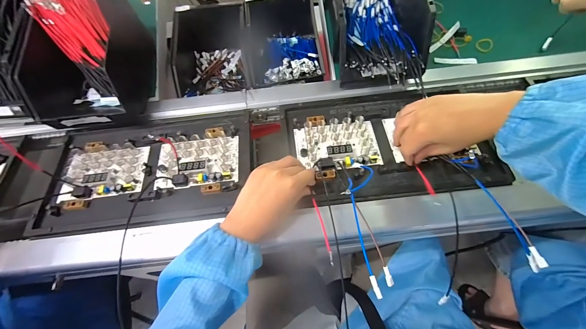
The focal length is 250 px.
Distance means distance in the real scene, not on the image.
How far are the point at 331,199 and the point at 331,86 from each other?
247 millimetres

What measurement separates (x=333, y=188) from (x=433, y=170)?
159 millimetres

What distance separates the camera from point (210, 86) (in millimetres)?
595

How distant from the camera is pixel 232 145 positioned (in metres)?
0.44

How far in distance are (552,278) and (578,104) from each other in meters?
0.49

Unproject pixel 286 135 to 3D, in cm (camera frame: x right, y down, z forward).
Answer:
(-1.1, -5.1, 43.8)

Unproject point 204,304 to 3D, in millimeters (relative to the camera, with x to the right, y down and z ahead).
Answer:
(-99, 157, 279)

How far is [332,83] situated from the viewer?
20.04 inches

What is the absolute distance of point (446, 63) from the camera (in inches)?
19.48

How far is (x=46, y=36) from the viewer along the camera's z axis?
17.52 inches

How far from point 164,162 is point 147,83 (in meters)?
0.18

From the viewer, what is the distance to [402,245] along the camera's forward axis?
49.8 cm

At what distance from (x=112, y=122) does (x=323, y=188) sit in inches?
15.23

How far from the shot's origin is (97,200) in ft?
1.33

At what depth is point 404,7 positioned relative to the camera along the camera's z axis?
1.703ft

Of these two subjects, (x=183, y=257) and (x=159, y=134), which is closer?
(x=183, y=257)

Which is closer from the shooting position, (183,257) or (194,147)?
(183,257)

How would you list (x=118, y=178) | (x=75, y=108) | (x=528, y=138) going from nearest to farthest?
1. (x=528, y=138)
2. (x=118, y=178)
3. (x=75, y=108)

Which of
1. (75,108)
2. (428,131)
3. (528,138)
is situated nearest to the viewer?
(528,138)

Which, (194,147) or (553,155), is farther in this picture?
(194,147)

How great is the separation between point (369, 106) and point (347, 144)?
0.10m

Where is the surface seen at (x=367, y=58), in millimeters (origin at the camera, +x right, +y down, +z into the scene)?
(131, -186, 437)

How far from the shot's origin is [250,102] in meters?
0.48
